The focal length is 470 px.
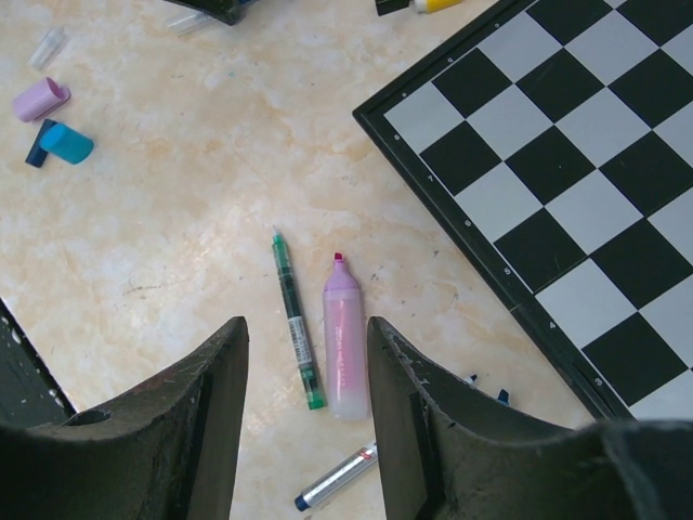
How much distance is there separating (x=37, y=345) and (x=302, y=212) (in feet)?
0.760

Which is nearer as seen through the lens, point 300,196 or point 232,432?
point 232,432

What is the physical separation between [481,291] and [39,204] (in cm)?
35.2

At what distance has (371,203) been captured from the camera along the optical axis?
0.315m

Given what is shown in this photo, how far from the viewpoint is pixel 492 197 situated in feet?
0.914

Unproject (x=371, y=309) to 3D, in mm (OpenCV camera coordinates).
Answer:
(16, 31, 301)

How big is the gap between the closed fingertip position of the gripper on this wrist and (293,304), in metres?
0.157

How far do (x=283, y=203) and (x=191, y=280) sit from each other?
0.283ft

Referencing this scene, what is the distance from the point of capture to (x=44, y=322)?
349 mm

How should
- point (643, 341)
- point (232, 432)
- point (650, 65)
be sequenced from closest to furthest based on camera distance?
point (232, 432), point (643, 341), point (650, 65)

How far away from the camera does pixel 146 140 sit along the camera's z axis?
14.26 inches

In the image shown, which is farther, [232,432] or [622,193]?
[622,193]

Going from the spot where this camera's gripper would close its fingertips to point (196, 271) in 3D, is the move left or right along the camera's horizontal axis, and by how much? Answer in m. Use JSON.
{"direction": "left", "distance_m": 0.096}

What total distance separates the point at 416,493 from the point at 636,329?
8.71 inches

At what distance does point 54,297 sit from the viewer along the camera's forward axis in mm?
351

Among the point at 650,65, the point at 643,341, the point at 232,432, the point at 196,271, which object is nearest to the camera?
the point at 232,432

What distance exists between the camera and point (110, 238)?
35.1cm

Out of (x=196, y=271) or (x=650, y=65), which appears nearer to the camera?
(x=650, y=65)

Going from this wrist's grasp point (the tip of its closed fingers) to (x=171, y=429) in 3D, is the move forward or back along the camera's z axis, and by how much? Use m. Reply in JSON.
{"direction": "back", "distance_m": 0.082}

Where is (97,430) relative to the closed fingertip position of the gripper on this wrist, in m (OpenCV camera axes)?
(-0.021, 0.001, -0.088)

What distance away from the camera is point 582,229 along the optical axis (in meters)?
0.265

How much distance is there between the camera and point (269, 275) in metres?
0.319

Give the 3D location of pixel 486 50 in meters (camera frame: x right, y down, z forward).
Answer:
(0.087, -0.131, 0.298)

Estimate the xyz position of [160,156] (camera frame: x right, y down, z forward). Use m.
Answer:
(-0.145, -0.080, 0.356)

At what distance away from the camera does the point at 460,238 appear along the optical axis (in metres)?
0.278

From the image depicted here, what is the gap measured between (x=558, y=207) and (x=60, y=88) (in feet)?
1.311

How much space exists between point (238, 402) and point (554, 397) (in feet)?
0.696
